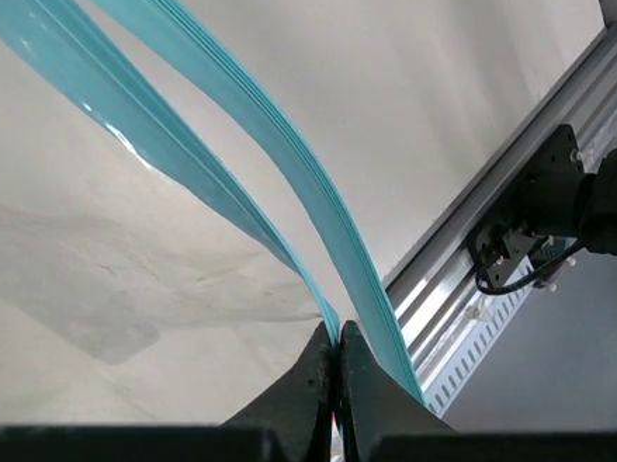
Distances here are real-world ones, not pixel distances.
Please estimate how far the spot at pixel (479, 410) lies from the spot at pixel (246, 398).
Close to 10.8 inches.

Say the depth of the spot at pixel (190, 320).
It's 13.7 inches away.

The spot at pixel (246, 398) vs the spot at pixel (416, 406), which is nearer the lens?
The spot at pixel (416, 406) is nearer.

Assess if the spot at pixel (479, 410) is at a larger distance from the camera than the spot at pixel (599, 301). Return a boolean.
false

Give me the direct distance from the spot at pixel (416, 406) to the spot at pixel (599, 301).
Best guess: 26.6 inches.

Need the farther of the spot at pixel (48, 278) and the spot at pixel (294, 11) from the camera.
The spot at pixel (294, 11) is further away.

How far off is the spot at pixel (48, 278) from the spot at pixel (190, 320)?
About 3.4 inches, straight-line.

